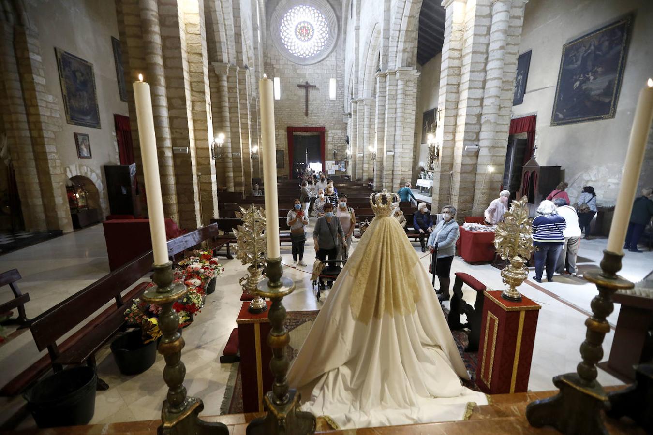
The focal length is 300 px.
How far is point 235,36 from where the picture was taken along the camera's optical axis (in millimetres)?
12656

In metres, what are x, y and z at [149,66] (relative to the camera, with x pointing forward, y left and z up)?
(6.32, 3.77, 3.21)

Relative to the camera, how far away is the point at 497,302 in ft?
7.39

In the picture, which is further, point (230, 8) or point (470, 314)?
point (230, 8)

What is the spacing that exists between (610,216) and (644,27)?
17.0ft

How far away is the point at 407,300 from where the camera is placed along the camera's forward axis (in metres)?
2.06

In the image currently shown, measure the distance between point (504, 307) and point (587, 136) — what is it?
1079 cm

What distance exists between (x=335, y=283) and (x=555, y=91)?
43.0 ft

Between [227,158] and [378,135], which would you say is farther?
[378,135]

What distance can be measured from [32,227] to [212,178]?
6058 millimetres

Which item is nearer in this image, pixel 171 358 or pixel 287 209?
pixel 171 358

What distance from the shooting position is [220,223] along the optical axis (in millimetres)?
7574

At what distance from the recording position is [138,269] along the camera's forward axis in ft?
13.8

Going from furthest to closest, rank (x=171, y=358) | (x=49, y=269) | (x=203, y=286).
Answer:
(x=49, y=269), (x=203, y=286), (x=171, y=358)

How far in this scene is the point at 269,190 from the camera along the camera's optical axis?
40.7 inches

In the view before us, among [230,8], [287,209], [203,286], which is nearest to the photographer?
[203,286]

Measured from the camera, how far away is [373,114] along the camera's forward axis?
1809cm

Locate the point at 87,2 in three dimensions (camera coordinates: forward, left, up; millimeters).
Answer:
(11047, 8892, 8027)

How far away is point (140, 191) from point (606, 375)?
46.9 feet

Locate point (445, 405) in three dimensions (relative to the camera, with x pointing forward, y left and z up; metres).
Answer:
(1.86, -0.75, -1.18)

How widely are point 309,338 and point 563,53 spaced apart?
13.7m

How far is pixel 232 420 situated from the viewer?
141 cm

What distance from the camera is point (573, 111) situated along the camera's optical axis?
1009 cm
